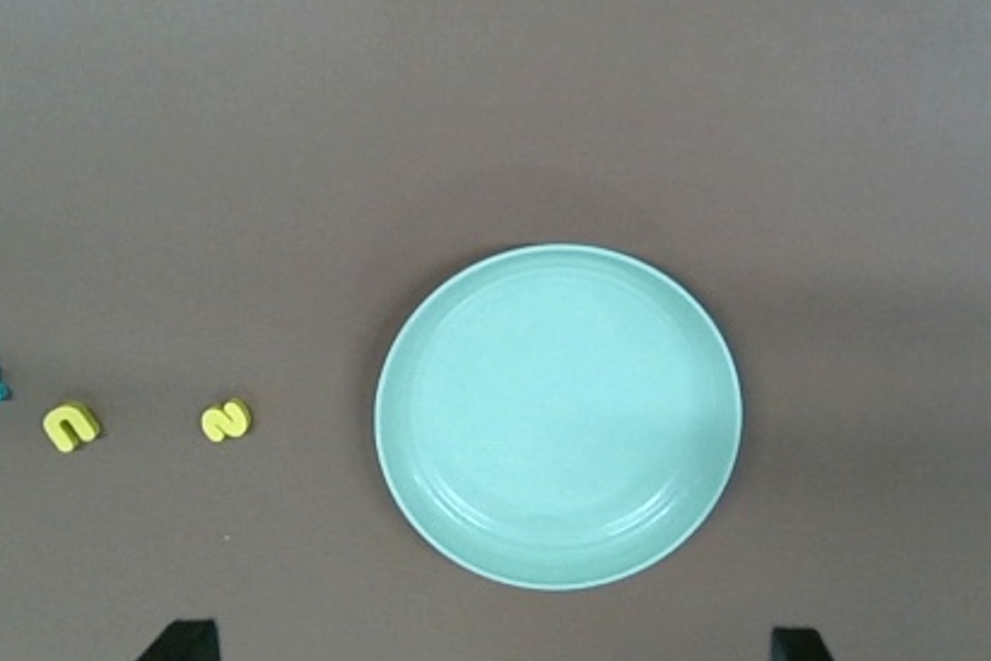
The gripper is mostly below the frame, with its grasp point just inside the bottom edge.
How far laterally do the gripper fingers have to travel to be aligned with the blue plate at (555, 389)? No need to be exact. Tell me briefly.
Best guess: 1 cm right.
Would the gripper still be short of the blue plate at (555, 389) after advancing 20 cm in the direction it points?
yes
